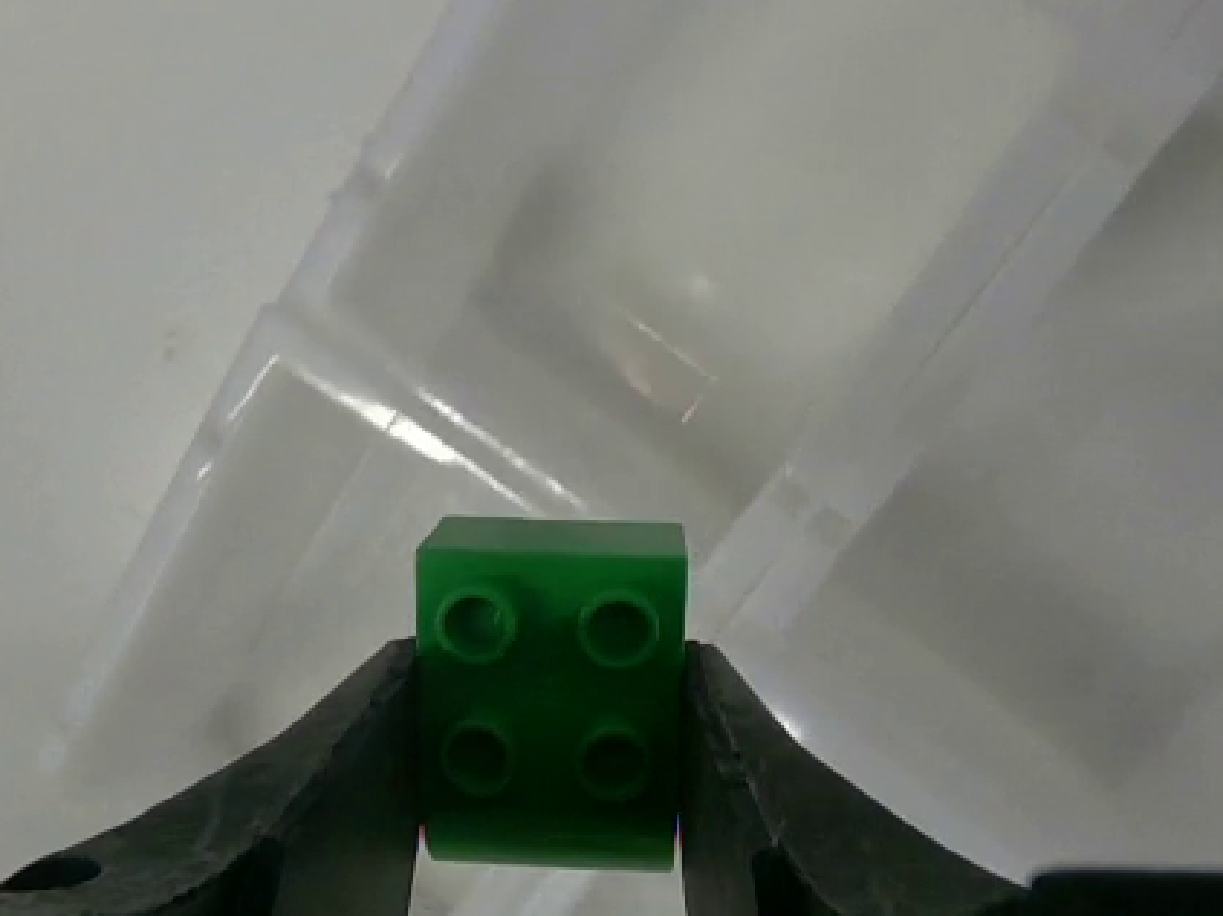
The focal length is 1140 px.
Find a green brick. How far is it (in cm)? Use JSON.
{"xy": [547, 622], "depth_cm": 13.1}
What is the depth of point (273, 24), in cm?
31.5
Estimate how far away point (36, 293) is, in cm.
34.9
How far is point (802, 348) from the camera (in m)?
0.297
